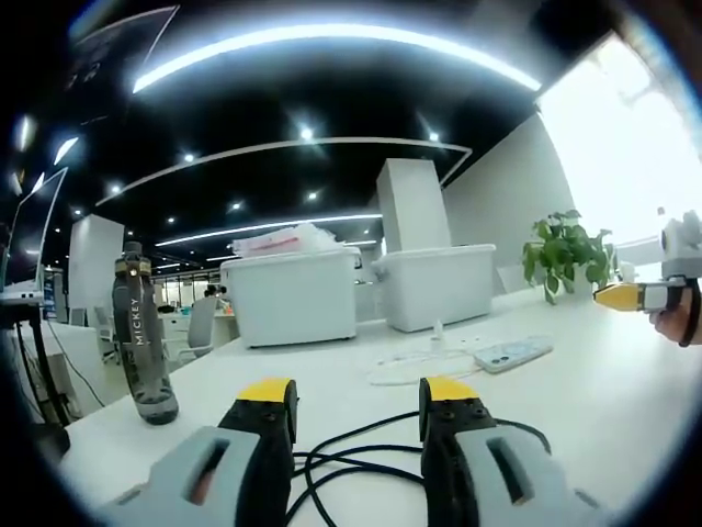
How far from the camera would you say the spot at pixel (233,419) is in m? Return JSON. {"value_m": 0.06}
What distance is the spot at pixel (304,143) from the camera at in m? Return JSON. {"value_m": 2.58}
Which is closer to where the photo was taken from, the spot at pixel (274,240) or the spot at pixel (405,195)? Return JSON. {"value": "spot at pixel (274,240)"}
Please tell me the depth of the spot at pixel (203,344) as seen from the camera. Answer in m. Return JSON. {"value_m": 1.36}
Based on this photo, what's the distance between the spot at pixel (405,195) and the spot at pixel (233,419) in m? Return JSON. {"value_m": 3.15}
